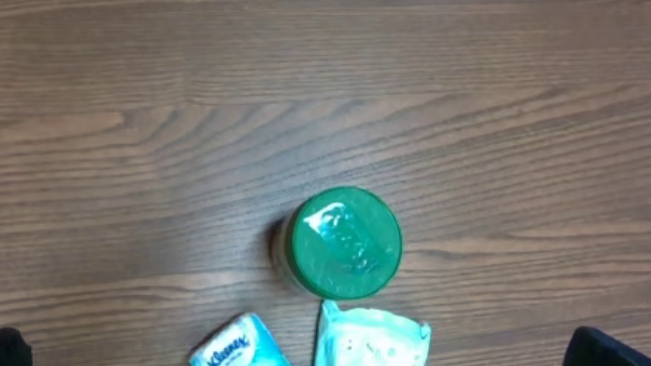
Looking at the spot at pixel <522, 159> and the spot at pixel <86, 260>, the camera sits closer to the spot at pixel <86, 260>.
In this photo, of the spot at pixel <547, 65> and the spot at pixel <132, 36>, the one closer to the camera is the spot at pixel <132, 36>.
The difference in camera distance, the spot at pixel <445, 234> minus the spot at pixel <384, 337>, is 5.2 centimetres.
The spot at pixel <8, 57> sits 33.1 centimetres from the camera.
